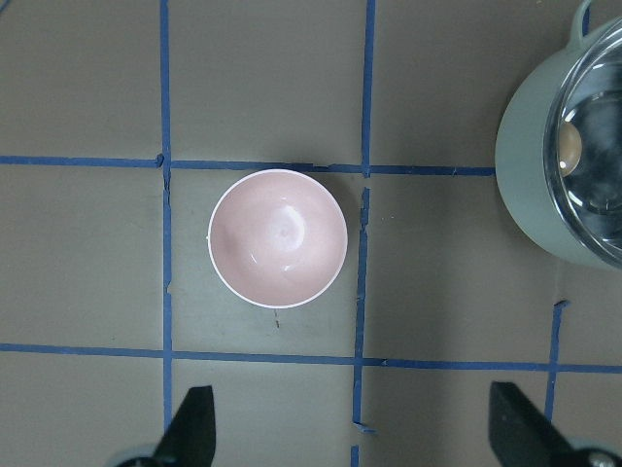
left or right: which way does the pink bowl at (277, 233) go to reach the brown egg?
Right.

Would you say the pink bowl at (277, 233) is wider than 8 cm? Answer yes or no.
Yes.

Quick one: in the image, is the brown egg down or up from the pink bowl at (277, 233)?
Up.

